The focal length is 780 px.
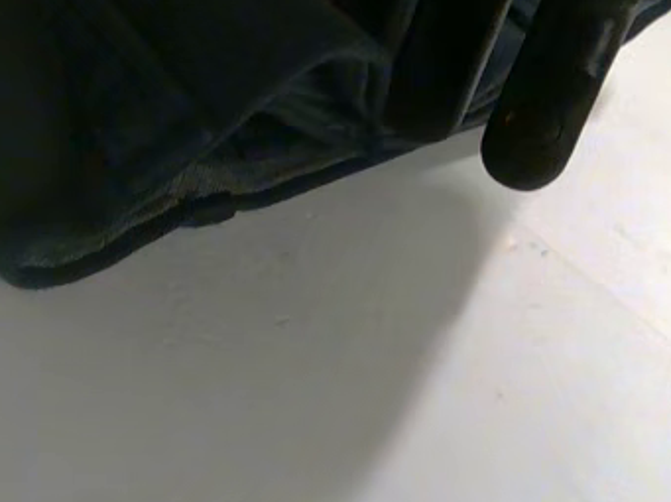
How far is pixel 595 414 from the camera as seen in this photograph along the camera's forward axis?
265 millimetres

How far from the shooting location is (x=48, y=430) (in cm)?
19.3

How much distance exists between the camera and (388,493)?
22.2 cm

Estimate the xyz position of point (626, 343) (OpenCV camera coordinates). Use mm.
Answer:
(103, 32, 286)

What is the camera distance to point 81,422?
0.20 metres

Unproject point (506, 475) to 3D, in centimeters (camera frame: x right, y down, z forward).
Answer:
(5.0, 6.6, 24.0)

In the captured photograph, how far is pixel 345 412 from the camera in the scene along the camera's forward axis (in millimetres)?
228

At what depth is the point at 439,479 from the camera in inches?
9.06

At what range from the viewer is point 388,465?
0.23m

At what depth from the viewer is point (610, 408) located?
268mm

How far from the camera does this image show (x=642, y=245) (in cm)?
31.6

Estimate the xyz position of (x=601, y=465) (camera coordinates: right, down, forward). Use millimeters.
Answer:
(83, 67, 255)
